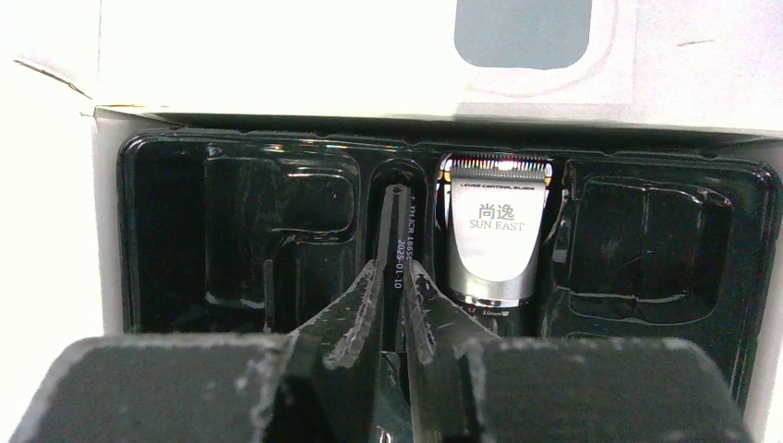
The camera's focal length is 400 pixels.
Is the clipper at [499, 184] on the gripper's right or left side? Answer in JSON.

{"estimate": "right"}

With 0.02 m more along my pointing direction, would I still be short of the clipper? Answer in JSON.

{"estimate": true}

